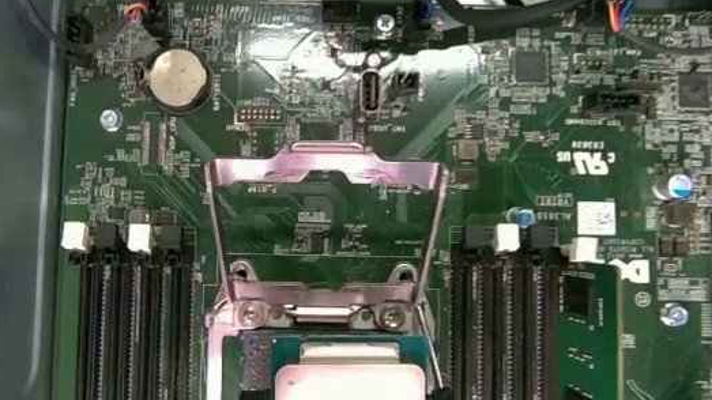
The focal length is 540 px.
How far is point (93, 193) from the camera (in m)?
0.186
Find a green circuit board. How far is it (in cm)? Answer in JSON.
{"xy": [557, 123], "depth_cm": 18.8}
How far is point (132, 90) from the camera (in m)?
0.188
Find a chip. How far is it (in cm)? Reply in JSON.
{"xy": [530, 61], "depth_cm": 19.0}
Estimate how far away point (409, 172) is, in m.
0.185
